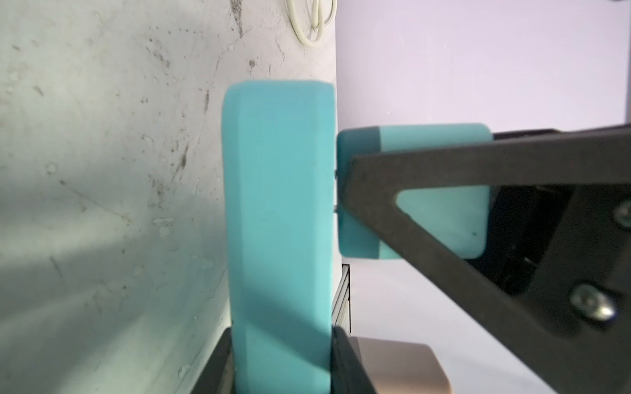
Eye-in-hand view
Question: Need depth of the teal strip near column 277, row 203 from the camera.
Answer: 7.1 centimeters.

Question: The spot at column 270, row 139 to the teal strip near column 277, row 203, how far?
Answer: 1.6 centimeters.

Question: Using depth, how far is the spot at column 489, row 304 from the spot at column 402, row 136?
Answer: 4.9 centimeters.

